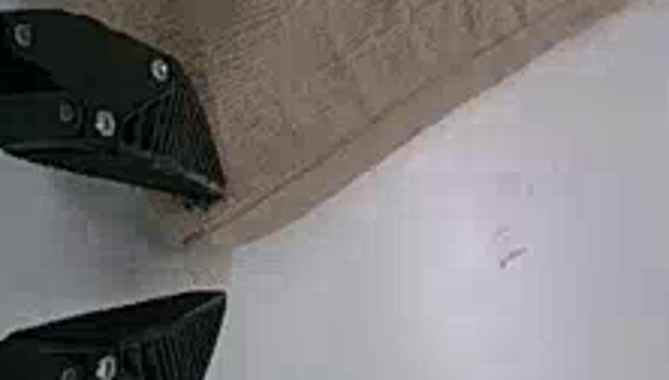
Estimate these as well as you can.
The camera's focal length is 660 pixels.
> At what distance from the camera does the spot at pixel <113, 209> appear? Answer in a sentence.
Looking through the camera, the spot at pixel <113, 209> is about 21.8 centimeters away.
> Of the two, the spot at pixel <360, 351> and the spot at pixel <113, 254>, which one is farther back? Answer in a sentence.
Of the pair the spot at pixel <360, 351> and the spot at pixel <113, 254>, the one farther out is the spot at pixel <360, 351>.
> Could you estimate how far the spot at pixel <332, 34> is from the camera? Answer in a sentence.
From the viewpoint of this photo, the spot at pixel <332, 34> is 23.7 centimeters away.
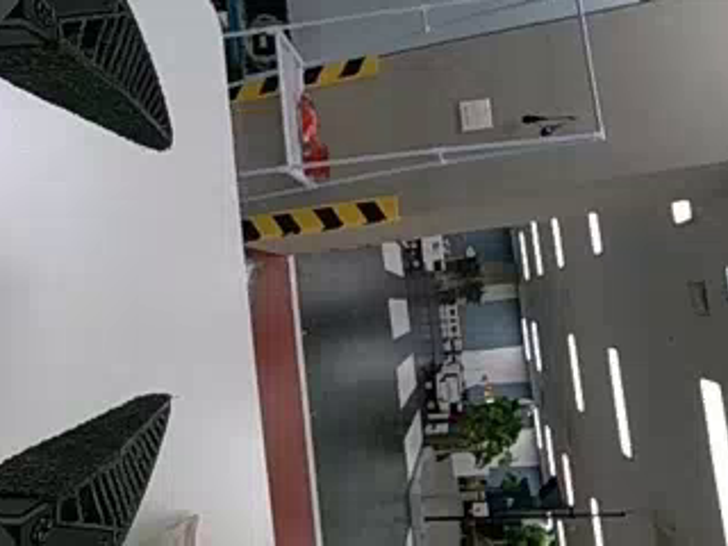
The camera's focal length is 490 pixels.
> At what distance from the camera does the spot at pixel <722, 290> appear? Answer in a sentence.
Looking through the camera, the spot at pixel <722, 290> is about 321.9 centimeters away.
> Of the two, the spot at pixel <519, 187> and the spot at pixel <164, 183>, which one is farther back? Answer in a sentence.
Of the pair the spot at pixel <519, 187> and the spot at pixel <164, 183>, the one farther out is the spot at pixel <519, 187>.
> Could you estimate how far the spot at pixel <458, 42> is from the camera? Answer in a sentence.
From the viewpoint of this photo, the spot at pixel <458, 42> is 204.0 centimeters away.
